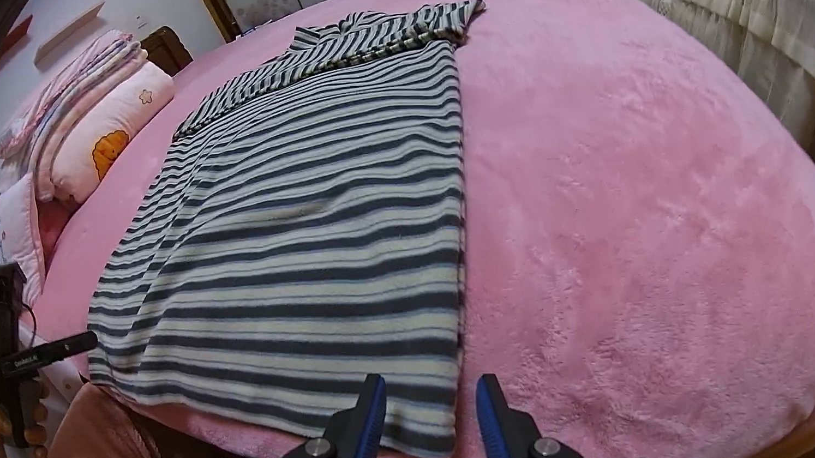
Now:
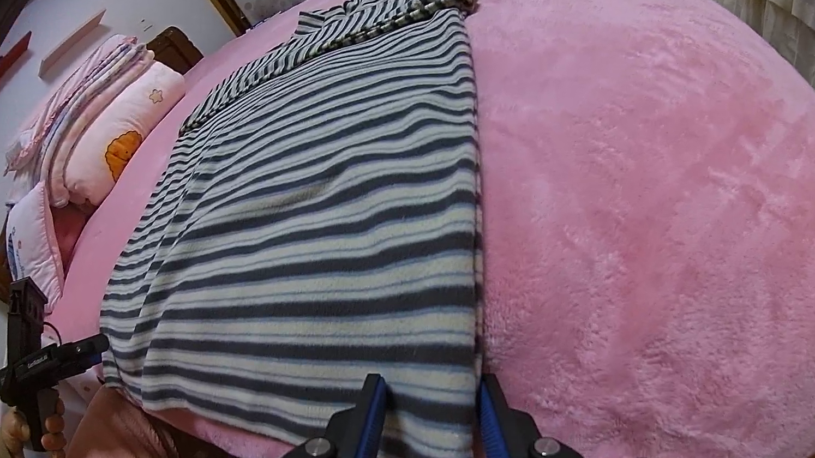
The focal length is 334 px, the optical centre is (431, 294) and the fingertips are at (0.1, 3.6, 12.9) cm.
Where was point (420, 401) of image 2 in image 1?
[412, 387]
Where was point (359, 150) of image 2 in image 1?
[358, 173]
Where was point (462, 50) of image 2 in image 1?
[451, 85]
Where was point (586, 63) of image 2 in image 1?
[562, 102]
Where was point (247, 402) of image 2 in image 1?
[248, 395]
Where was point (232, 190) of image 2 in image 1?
[235, 200]
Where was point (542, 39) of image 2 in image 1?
[524, 77]
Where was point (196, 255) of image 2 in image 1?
[200, 259]
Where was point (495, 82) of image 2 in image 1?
[480, 117]
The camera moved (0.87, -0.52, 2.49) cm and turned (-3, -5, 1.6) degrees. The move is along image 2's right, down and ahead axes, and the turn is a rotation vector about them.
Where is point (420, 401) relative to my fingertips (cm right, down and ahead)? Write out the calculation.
Same point in image 1: (412, 387)
Lens distortion: small
Corrected for the turn = (412, 387) rotated by (3, 5, -1.6) degrees = (444, 368)
Shift in y = 368 - 401 = -33 px
Pixels from centre = 368 - 294 = 74 px
Depth = (focal length × move down - pixels from centre × move ahead) / shift = (334 × (-0.52) - 74 × 2.49) / (-33) = (-173.68 - 184.26) / (-33) = -357.94 / (-33) = 10.8 cm
Right of the camera = (x - centre x) × depth / focal length = (420 - 431) × 10.8 / 334 = -0.4 cm
Down from the camera = (y - centre y) × depth / focal length = (401 - 294) × 10.8 / 334 = 3.5 cm
Offset = (right, down, depth) - fingertips = (-0.4, 3.5, 10.8) - (0.1, 3.6, 12.9) = (-0.5, -0.1, -2.1) cm
Is that point where the fingertips would close? yes
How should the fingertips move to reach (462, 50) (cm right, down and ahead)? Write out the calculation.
Same point in image 1: (451, 85)
Lens distortion: too large to triangulate
Depth ≈ 18.1 cm
Right of the camera ≈ 2.1 cm
Down from the camera ≈ -16.6 cm
Offset = (right, down, depth) - fingertips = (2.1, -16.6, 18.1) - (0.1, 3.6, 12.9) = (2.0, -20.2, 5.2) cm
Is that point where the fingertips would close? no
